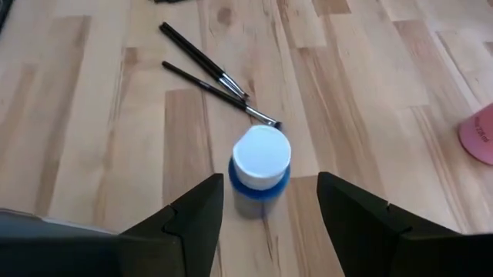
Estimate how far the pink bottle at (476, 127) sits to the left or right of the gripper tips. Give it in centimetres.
right: 18

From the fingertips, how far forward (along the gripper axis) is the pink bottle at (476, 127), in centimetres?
11

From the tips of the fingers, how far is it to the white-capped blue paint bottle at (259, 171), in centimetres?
1

